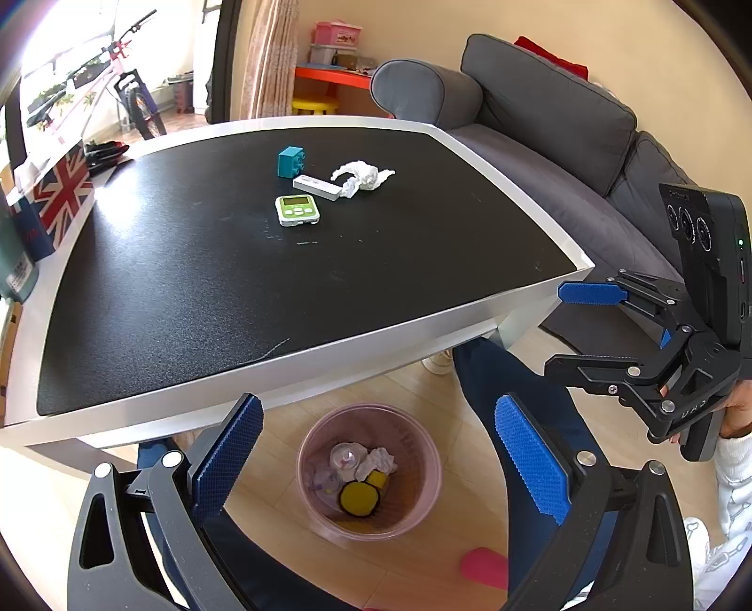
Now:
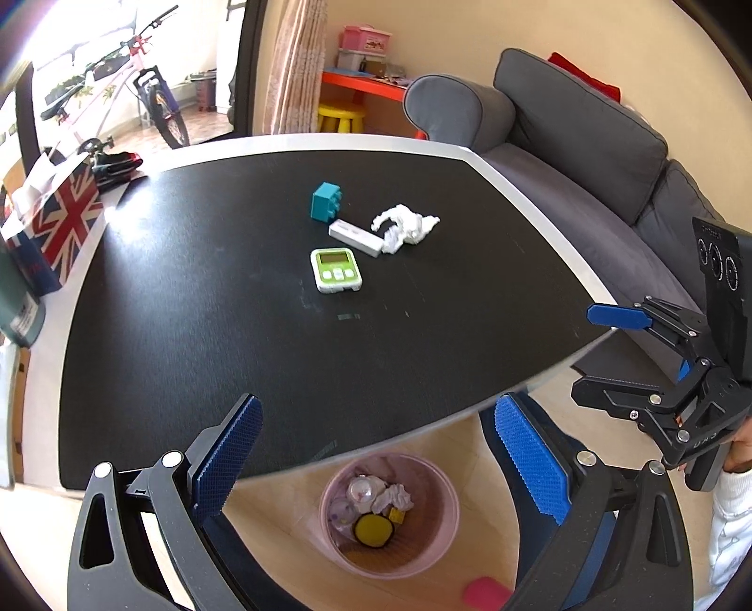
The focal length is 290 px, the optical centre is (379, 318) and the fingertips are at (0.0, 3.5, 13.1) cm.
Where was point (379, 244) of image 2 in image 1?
[336, 190]
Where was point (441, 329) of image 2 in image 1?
[393, 253]
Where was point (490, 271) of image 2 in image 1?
[444, 212]
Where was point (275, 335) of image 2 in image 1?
[241, 259]
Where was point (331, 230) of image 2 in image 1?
[294, 182]
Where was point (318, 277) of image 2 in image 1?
[281, 214]
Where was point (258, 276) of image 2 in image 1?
[229, 218]
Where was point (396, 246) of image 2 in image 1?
[353, 192]
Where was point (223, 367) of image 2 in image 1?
[194, 287]
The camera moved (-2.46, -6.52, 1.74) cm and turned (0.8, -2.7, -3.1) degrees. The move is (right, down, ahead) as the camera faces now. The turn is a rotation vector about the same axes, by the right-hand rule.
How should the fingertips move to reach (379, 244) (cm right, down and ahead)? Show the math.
Match in image 1: (336, 190)
Lens distortion: too large to triangulate
Depth ~ 28.0 cm
Right of the camera ~ -0.1 cm
Down from the camera ~ -7.3 cm
Offset = (right, down, depth) - fingertips = (-0.1, -7.3, 28.0) - (0.0, 3.5, 13.1) = (-0.1, -10.8, 14.9) cm
Is that point where the fingertips would close? no
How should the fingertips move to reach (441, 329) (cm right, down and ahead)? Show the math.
Match in image 1: (393, 253)
Lens distortion: small
Without the rotation = (393, 253) rotated by (-0.8, 2.7, 3.1) degrees = (410, 258)
Parallax in y = 258 - 329 = -71 px
Pixels from centre = 258 - 318 = -60 px
Depth = (focal length * move down - pixels from centre * move ahead) / parallax = (290 * (-6.52) - (-60) * 1.74) / (-71) = (-1890.8 - (-104.4)) / (-71) = -1786.4 / (-71) = 25.2 cm
Right of the camera = (x - centre x) * depth / focal length = (441 - 379) * 25.2 / 290 = 5.4 cm
Down from the camera = (y - centre y) * depth / focal length = (329 - 318) * 25.2 / 290 = 1.0 cm
Offset = (right, down, depth) - fingertips = (5.4, 1.0, 25.2) - (0.0, 3.5, 13.1) = (5.4, -2.5, 12.1) cm
Is that point where the fingertips would close? no
